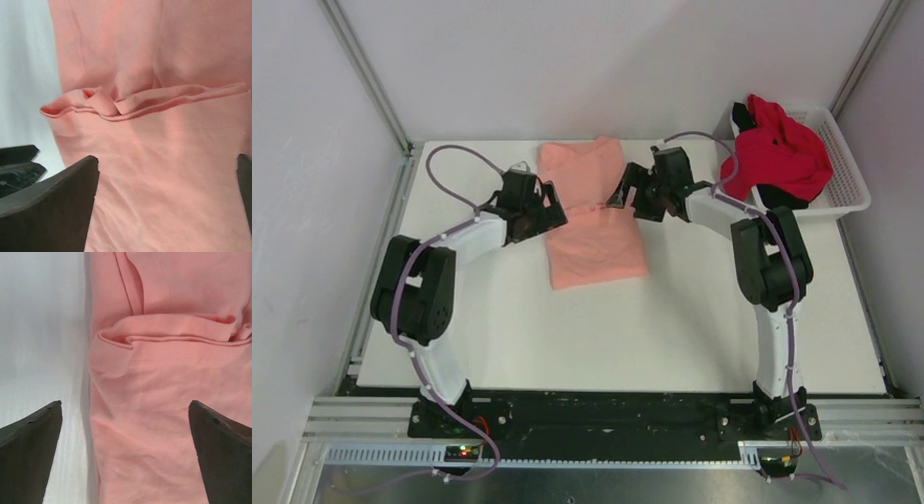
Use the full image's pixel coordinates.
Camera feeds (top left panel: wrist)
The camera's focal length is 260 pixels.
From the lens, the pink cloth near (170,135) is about 185 millimetres away.
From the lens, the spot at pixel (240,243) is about 168 millimetres away.
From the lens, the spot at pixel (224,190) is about 167 millimetres away.
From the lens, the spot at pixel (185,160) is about 184 millimetres away.
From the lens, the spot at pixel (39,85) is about 362 millimetres away.
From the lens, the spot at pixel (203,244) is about 190 millimetres away.
